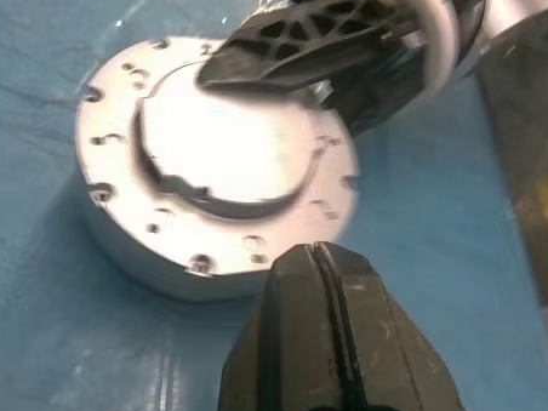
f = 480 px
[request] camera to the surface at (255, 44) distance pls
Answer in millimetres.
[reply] It's 164mm away.
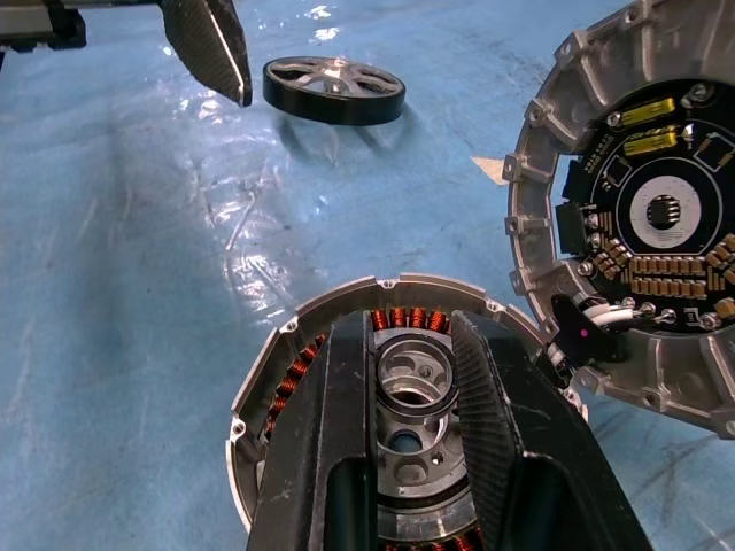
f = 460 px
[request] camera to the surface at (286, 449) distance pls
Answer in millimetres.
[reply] It's 64mm away.
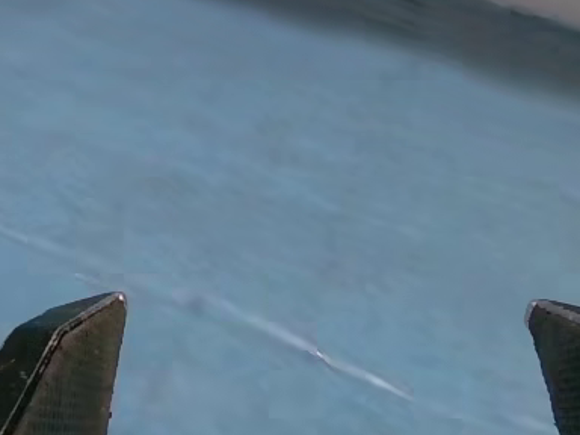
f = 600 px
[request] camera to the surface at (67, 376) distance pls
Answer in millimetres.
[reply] It's 76mm away.
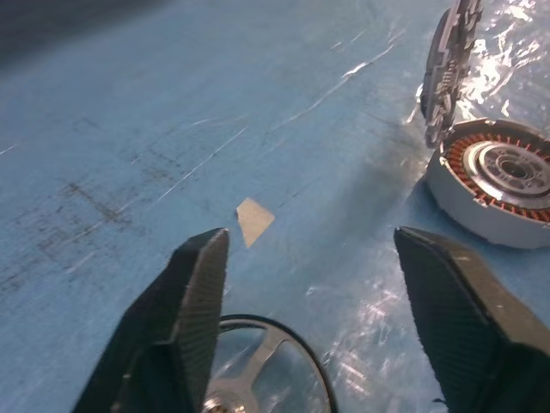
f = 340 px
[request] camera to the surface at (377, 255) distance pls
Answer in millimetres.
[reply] It's 196mm away.
